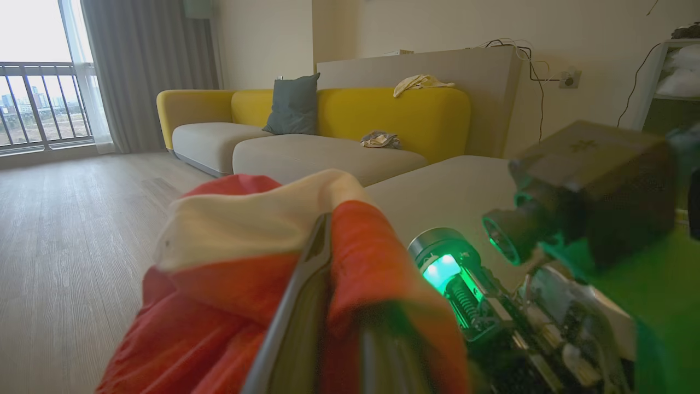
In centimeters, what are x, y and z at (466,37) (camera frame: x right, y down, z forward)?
(74.9, -96.9, 168.8)

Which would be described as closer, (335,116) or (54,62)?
(335,116)

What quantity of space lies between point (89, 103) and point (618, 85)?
4.200m

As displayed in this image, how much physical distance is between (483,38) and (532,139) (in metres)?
0.685

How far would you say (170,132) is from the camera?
2505 millimetres

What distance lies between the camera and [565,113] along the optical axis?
4.558 feet

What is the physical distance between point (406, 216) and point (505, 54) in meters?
1.219

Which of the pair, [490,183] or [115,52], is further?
[115,52]

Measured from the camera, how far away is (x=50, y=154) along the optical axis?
244.3cm

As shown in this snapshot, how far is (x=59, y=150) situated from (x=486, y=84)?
12.187ft

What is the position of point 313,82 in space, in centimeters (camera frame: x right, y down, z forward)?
(-25.0, -76.4, 191.7)

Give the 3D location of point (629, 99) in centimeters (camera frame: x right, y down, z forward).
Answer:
(132.7, -42.6, 120.1)

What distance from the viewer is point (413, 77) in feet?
4.994

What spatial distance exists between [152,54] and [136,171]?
151.3cm

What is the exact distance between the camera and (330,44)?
7.938ft

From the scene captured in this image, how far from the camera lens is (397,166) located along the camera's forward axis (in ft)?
3.820

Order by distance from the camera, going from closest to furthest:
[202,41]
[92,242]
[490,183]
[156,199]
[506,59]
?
1. [490,183]
2. [92,242]
3. [506,59]
4. [156,199]
5. [202,41]

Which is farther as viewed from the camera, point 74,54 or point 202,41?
point 202,41

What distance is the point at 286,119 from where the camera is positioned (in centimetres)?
194.6

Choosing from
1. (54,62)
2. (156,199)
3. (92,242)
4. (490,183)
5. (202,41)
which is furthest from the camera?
(202,41)

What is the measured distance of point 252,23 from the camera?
2.781 metres

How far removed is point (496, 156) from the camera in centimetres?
150.2

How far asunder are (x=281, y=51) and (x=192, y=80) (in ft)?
4.615
